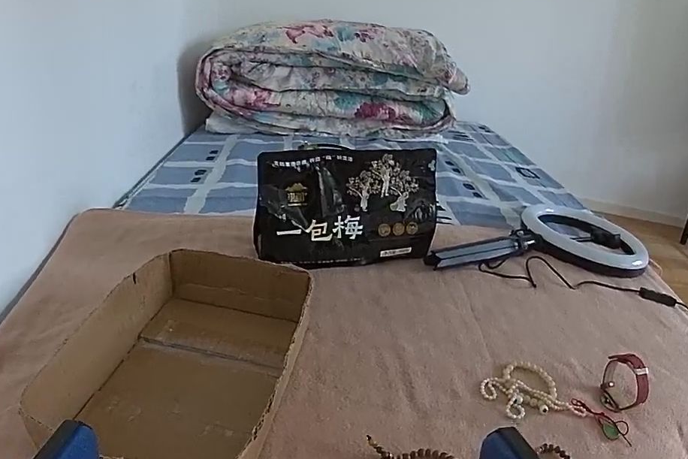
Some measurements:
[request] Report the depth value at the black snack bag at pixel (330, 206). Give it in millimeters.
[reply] 558 mm
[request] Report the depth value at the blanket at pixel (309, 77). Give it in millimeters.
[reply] 1144 mm
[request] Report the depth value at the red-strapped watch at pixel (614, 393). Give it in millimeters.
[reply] 388 mm
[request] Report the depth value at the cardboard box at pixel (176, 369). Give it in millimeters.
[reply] 415 mm
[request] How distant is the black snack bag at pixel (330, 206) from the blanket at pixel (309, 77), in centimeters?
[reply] 75 cm
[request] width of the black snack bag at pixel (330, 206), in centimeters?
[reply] 15 cm
